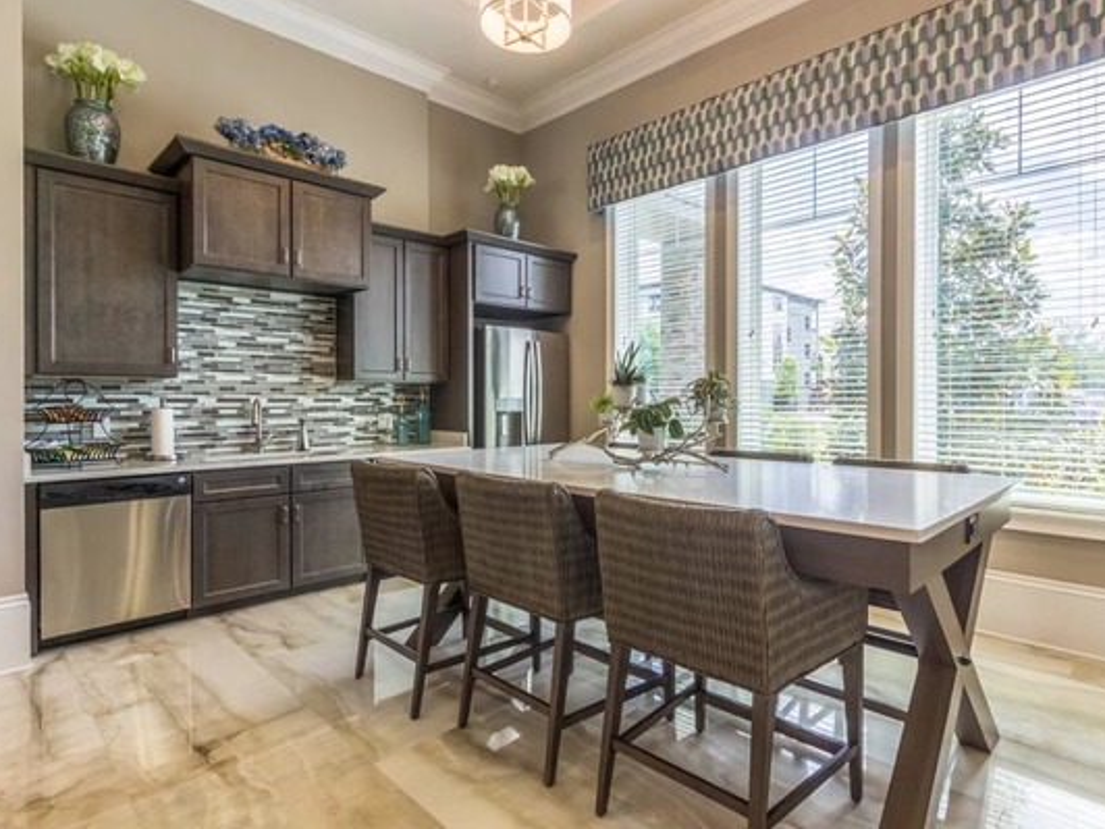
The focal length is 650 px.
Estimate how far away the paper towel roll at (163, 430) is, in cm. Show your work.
Edges: (161, 406), (163, 460)
True span ≈ 28.6 cm
Apparent span = sqrt((163 - 161)^2 + (460 - 406)^2) = 54 px
Distance from the camera = focal length * true span / apparent span = 650 * 28.6 / 54 = 344.3 cm
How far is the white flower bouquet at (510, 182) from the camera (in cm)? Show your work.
Edges: (485, 184), (535, 184)
True span ≈ 37.5 cm
Apparent span = 535 - 485 = 50 px
Distance from the camera = focal length * true span / apparent span = 650 * 37.5 / 50 = 487.5 cm
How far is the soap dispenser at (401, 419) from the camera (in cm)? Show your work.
Edges: (403, 394), (403, 444)
True span ≈ 36.5 cm
Apparent span = 444 - 394 = 50 px
Distance from the camera = focal length * true span / apparent span = 650 * 36.5 / 50 = 474.5 cm
